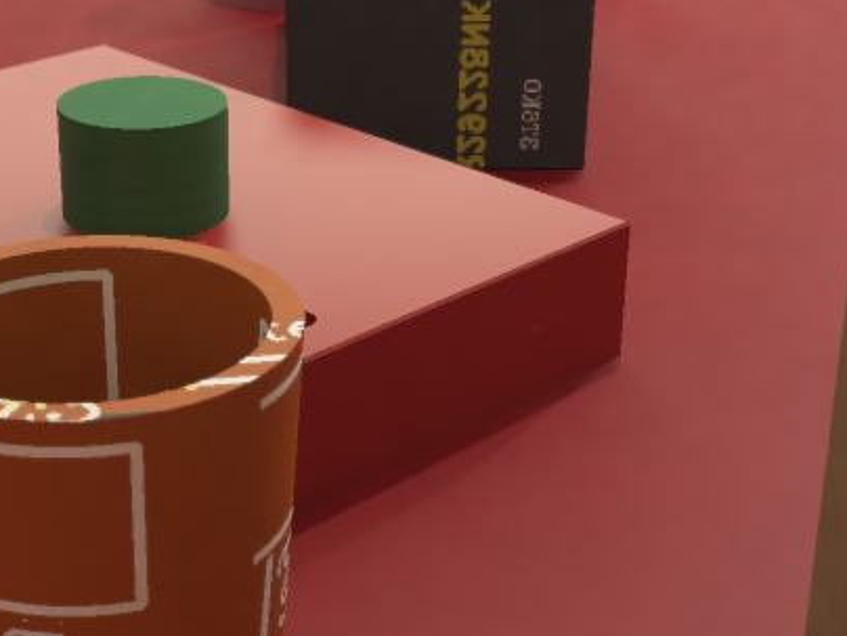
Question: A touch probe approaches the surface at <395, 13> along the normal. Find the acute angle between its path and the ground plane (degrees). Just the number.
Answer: 0

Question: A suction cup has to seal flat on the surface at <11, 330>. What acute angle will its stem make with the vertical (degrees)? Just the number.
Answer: 87

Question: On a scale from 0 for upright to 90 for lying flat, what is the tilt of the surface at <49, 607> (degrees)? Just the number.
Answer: 3

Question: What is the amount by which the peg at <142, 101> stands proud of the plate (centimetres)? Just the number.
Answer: 1.7

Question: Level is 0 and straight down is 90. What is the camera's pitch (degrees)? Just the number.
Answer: 25

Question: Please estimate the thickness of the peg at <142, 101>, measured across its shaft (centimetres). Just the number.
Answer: 2.5

